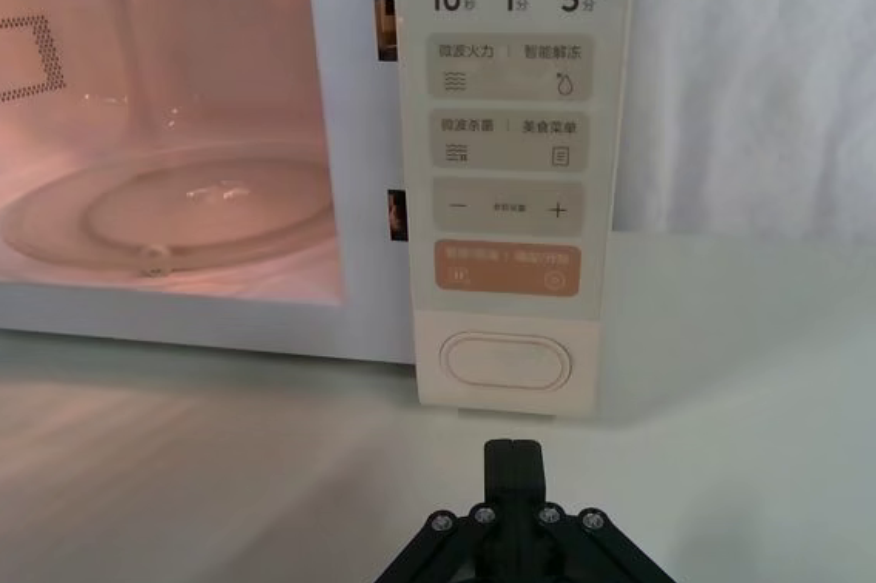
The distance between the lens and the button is 10.4 in.
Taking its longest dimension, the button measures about 2.2 in.
